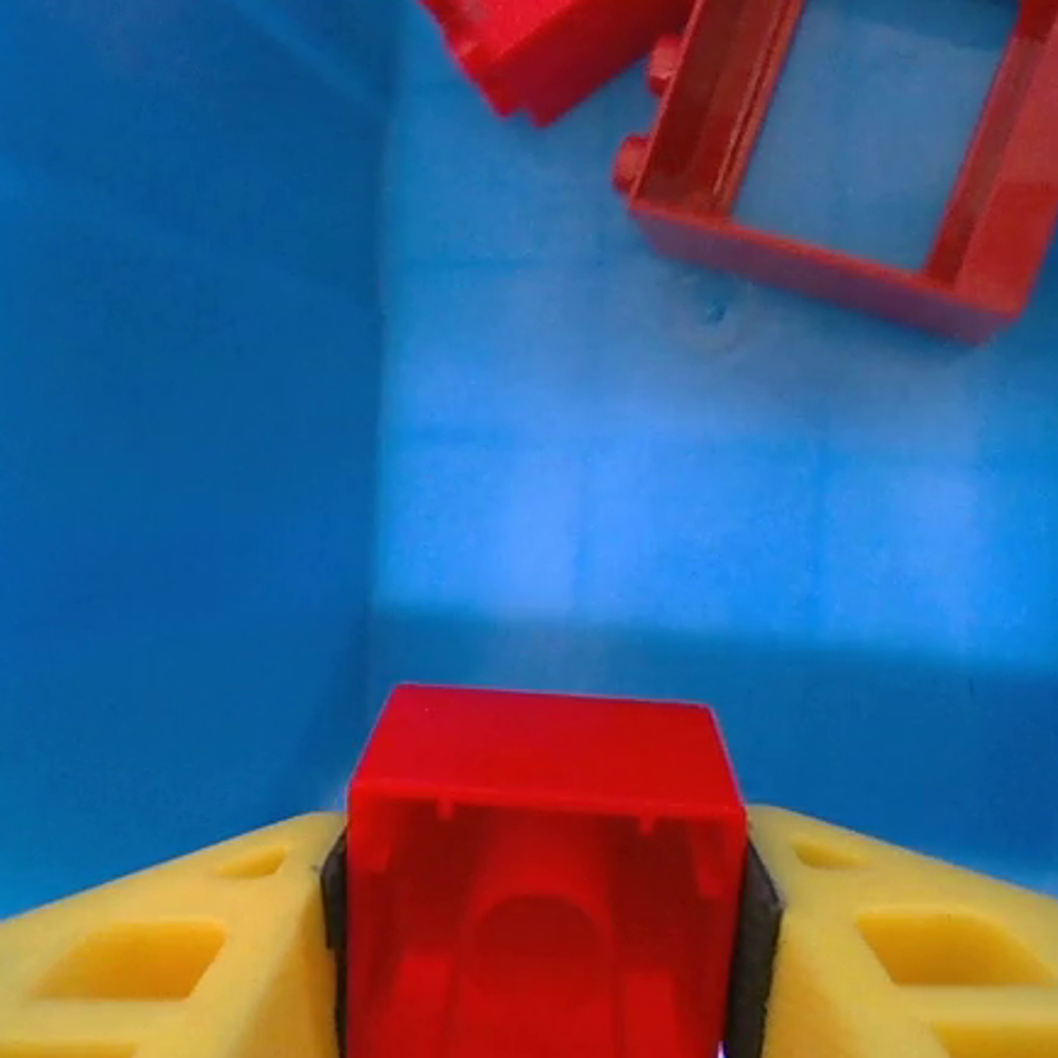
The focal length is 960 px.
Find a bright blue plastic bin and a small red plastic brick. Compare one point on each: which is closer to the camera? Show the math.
Bright blue plastic bin: pixel (729, 543), depth: about 17.1 cm
Small red plastic brick: pixel (546, 934), depth: about 7.7 cm
Compare the depths: 7.7 < 17.1
Closer: small red plastic brick
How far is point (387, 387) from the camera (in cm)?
18.5
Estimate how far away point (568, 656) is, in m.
0.180
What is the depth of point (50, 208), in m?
0.107
